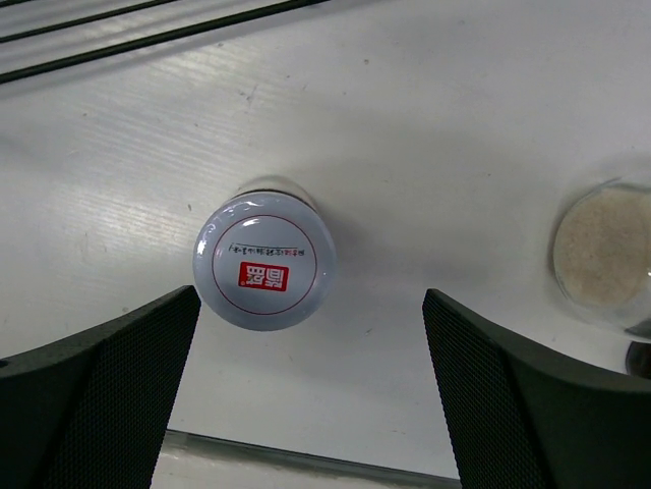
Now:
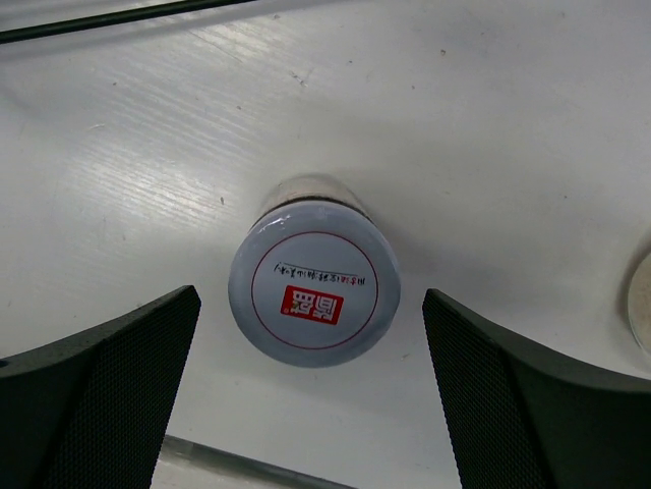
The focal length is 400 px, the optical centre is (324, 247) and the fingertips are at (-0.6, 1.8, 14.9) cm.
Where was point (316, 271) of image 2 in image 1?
[263, 247]
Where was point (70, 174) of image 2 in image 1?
[52, 197]
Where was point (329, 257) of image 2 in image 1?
[272, 235]
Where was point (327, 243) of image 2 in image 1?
[269, 224]
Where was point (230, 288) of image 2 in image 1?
[194, 269]
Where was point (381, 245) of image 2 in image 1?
[315, 221]
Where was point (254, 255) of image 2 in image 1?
[211, 239]
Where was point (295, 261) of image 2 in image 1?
[245, 241]
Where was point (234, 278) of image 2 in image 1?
[196, 260]
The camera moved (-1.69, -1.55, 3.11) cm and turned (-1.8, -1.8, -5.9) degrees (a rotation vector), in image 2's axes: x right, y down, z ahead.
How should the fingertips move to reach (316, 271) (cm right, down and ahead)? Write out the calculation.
Match in image 1: (263, 247)
Lens distortion: small
With the camera's turn undone = (263, 247) rotated by (1.8, 1.8, 5.9) degrees = (277, 229)
Disparity in y = 229 - 271 = -42 px
Pixels from centre = 229 - 247 = -18 px
Depth = (focal length * move down - pixels from centre * move ahead) / disparity = (400 * (-1.55) - (-18) * 3.11) / (-42) = (-620 - (-55.98)) / (-42) = -564.02 / (-42) = 13.4 cm
Right of the camera = (x - centre x) * depth / focal length = (316 - 324) * 13.4 / 400 = -0.3 cm
Down from the camera = (y - centre y) * depth / focal length = (271 - 247) * 13.4 / 400 = 0.8 cm
Offset = (right, down, depth) - fingertips = (-0.3, 0.8, 13.4) - (-0.6, 1.8, 14.9) = (0.3, -1.0, -1.5) cm
Would closing now pinch that exact spot? maybe
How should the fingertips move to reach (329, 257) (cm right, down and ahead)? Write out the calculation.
Match in image 1: (272, 235)
Lens distortion: small
With the camera's turn undone = (272, 235) rotated by (1.8, 1.8, 5.9) degrees = (287, 218)
Disparity in x = 287 - 329 = -42 px
Pixels from centre = 287 - 324 = -37 px
Depth = (focal length * move right - pixels from centre * move ahead) / disparity = (400 * (-1.69) - (-37) * 3.11) / (-42) = (-676 - (-115.07)) / (-42) = -560.93 / (-42) = 13.4 cm
Right of the camera = (x - centre x) * depth / focal length = (329 - 324) * 13.4 / 400 = 0.2 cm
Down from the camera = (y - centre y) * depth / focal length = (257 - 247) * 13.4 / 400 = 0.3 cm
Offset = (right, down, depth) - fingertips = (0.2, 0.3, 13.4) - (-0.6, 1.8, 14.9) = (0.8, -1.5, -1.5) cm
Would closing now pinch that exact spot? no
